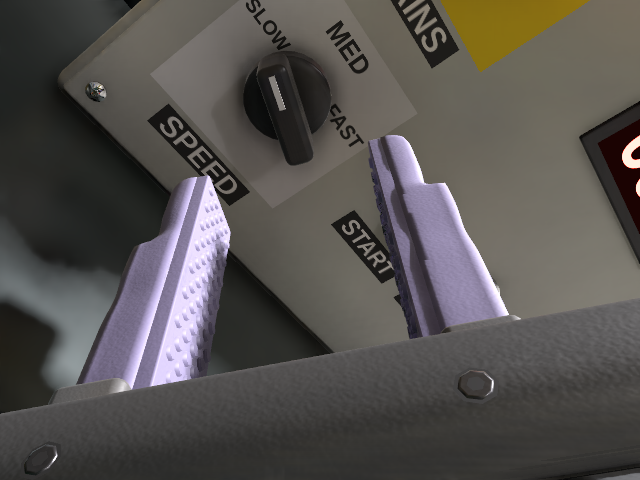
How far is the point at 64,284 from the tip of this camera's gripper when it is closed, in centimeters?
8.0

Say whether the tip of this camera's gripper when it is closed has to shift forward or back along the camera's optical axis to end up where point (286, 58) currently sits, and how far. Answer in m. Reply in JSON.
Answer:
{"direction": "forward", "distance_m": 0.042}

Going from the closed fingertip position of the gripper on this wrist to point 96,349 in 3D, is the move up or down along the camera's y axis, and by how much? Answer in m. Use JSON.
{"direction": "down", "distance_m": 0.034}

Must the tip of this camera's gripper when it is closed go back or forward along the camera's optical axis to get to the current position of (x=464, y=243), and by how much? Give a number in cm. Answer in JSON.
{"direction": "back", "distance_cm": 5.2}

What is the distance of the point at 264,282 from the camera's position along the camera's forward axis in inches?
10.56

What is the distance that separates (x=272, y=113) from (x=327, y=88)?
0.027m

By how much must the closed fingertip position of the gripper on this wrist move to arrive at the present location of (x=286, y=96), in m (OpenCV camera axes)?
(-0.005, -0.035, 0.036)

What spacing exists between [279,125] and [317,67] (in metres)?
0.029

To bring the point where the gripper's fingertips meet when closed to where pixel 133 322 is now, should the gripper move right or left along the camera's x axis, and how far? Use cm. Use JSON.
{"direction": "left", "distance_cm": 2.8}

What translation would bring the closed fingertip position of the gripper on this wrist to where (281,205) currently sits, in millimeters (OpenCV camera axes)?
(-10, -1, 92)

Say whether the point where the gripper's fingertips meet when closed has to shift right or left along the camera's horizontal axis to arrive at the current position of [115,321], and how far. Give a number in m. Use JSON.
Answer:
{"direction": "left", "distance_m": 0.032}

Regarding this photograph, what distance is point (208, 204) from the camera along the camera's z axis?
0.456ft

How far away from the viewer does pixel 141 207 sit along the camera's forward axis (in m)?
0.226

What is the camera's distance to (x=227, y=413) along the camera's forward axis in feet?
0.207

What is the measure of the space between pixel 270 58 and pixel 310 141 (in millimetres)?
32

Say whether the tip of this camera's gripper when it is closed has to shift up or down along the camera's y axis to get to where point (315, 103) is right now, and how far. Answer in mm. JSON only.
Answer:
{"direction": "up", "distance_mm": 38}

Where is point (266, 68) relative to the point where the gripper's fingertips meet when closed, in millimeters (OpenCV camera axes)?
(-11, -44, 32)

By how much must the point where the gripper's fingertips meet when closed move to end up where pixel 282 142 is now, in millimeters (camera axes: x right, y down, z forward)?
(-7, -21, 46)

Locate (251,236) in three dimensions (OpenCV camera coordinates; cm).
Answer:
(-3.2, -0.2, 25.3)

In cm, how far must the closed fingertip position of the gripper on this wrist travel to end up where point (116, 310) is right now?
6.3
